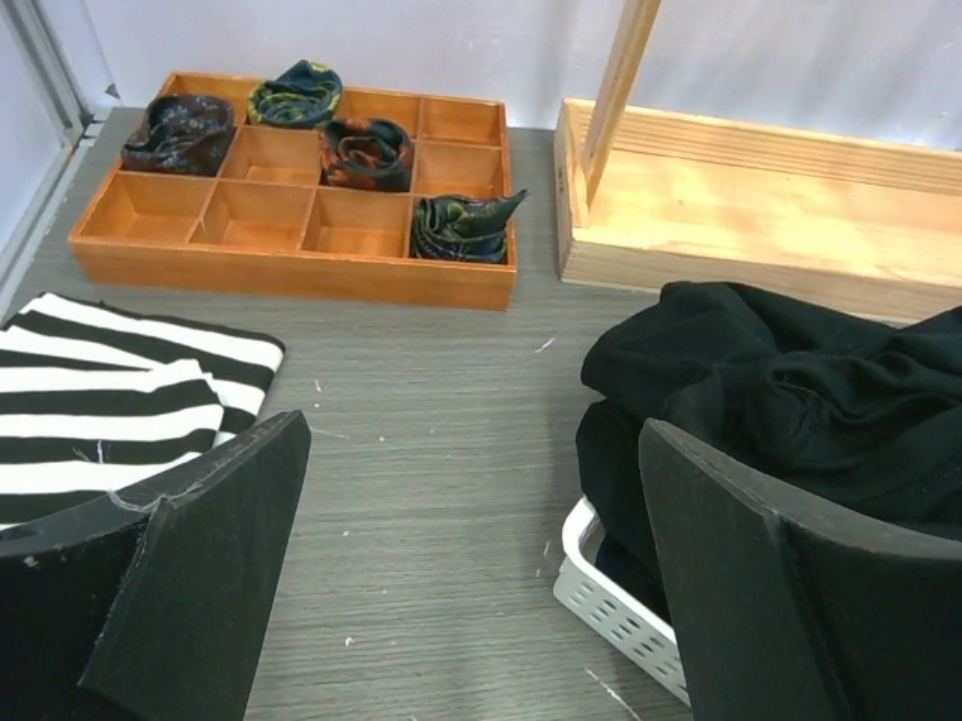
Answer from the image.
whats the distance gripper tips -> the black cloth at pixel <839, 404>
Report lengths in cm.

18.6 centimeters

